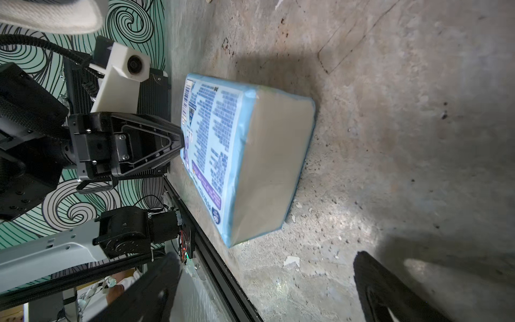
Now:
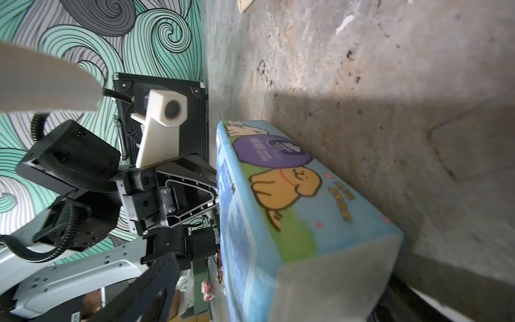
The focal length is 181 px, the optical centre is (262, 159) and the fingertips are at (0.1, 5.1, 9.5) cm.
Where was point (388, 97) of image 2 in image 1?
[301, 41]
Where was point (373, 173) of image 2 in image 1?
[296, 89]
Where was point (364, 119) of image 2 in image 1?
[291, 58]
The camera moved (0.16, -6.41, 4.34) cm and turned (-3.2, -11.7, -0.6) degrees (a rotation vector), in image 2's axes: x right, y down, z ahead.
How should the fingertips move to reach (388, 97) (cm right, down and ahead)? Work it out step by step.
In image 1: (301, 41)
Lens distortion: small, but non-square pixels can throw off triangulation
Depth by eye ≈ 7.9 cm
Right of the camera ≈ 5.5 cm
Down from the camera ≈ -2.5 cm
From the fingertips = (right, down, depth) - fingertips = (5.5, -2.5, 7.9) - (0.1, 5.1, 9.5) = (5.4, -7.6, -1.6) cm
Is that point where the fingertips would close? no
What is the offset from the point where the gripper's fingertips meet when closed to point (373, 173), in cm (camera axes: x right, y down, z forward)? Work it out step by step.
In image 1: (296, 89)
Lens distortion: small, but non-square pixels can throw off triangulation
Depth by eye ≈ 8.6 cm
Right of the camera = (x - centre x) · depth / focal length = (373 - 262) · 8.6 / 181 = 5.3 cm
Down from the camera = (y - centre y) · depth / focal length = (173 - 159) · 8.6 / 181 = 0.7 cm
From the fingertips = (right, down, depth) - fingertips = (5.3, 0.7, 8.6) - (0.1, 5.1, 9.5) = (5.2, -4.4, -0.9) cm
Is that point where the fingertips would close? no
